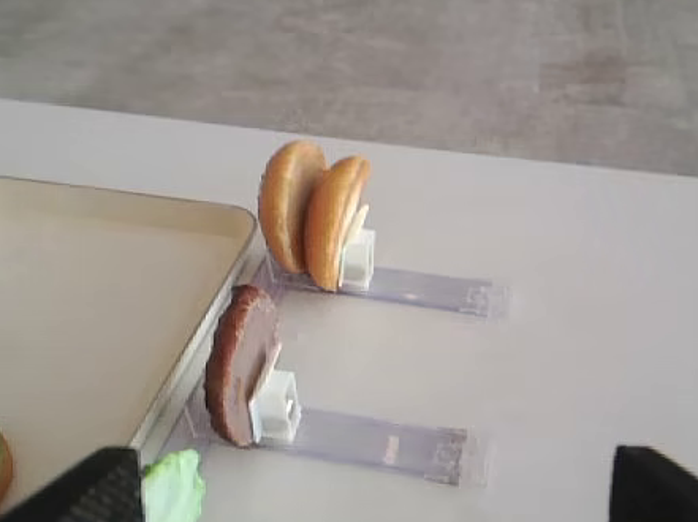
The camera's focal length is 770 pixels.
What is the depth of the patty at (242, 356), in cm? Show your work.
Physical span ~ 8.3 cm
Edges: (222, 436), (261, 288)
Span in the image = sqrt((261 - 222)**2 + (436 - 288)**2) = 153 px
Distance from the camera = focal length * physical span / span in the image = 770 * 8.3 / 153 = 41.8 cm
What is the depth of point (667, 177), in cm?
67.7
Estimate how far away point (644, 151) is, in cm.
237.8
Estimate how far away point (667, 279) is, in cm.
57.4
